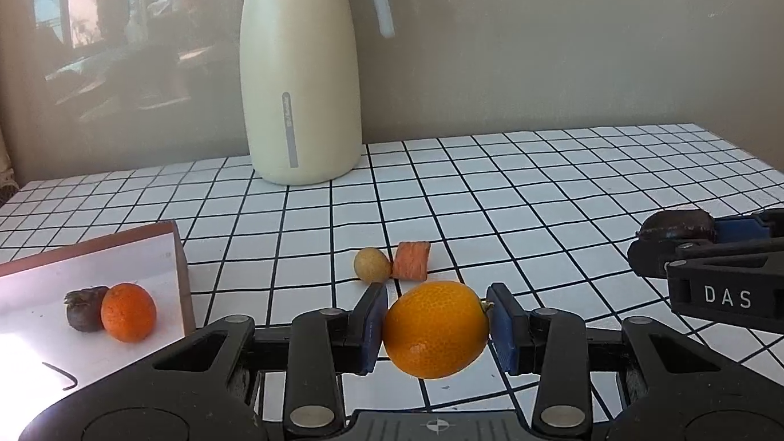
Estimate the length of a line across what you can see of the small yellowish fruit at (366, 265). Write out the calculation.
Actual span ≈ 2.7 cm
Opposite edges: (353, 267), (390, 263)
Span in the image = sqrt((390 - 353)^2 + (267 - 263)^2) = 37 px
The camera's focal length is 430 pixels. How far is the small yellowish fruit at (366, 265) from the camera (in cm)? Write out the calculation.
Distance from the camera = focal length * actual span / span in the image = 430 * 2.7 / 37 = 31.4 cm
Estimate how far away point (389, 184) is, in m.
0.452
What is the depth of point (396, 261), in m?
0.302
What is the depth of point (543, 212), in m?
0.400
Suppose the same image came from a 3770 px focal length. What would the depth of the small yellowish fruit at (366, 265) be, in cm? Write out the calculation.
Distance from the camera = focal length * actual span / span in the image = 3770 * 2.7 / 37 = 275.1 cm
